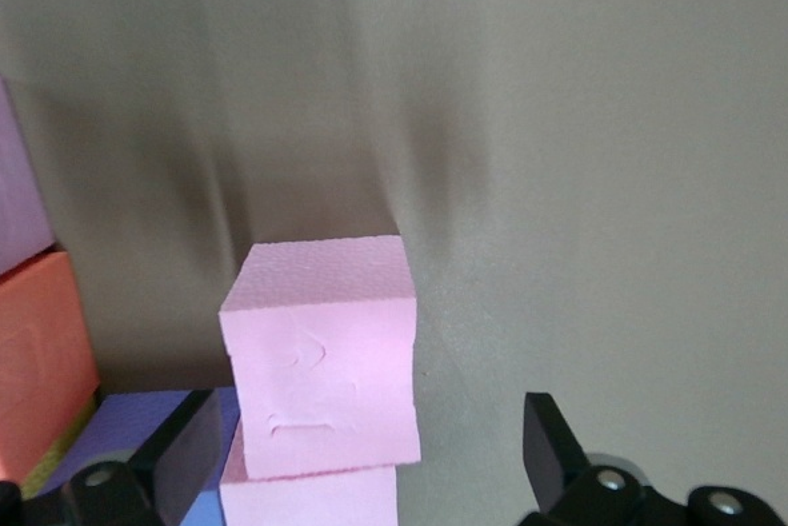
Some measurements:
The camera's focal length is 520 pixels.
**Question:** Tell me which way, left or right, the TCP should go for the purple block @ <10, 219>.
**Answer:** left

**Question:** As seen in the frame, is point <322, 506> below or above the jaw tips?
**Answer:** below

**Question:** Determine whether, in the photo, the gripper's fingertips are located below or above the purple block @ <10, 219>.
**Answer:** below

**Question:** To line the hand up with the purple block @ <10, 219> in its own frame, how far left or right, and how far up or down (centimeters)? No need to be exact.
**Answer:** 13 left, 6 up

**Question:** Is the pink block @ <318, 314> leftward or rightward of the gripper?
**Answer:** left

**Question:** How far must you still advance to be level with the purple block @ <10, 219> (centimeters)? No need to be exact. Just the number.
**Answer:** 2

